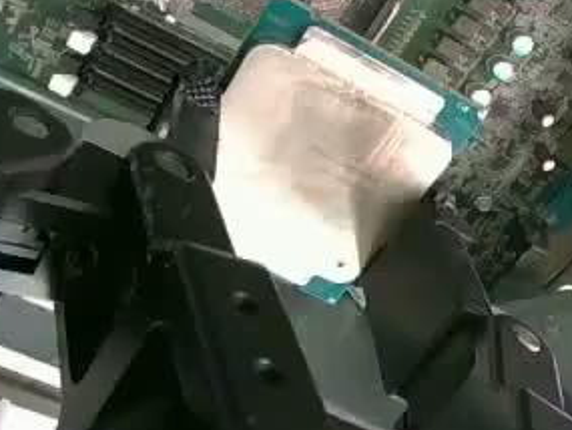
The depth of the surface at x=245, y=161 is 146 mm.
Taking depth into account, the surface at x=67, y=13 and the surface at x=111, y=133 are 207 mm apart.
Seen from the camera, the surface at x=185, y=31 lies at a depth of 314 mm.
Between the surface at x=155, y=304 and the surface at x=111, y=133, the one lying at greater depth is the surface at x=111, y=133.
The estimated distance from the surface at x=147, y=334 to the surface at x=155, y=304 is 4 mm.
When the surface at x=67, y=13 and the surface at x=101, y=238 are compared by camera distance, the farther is the surface at x=67, y=13.
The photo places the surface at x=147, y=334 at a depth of 91 mm.
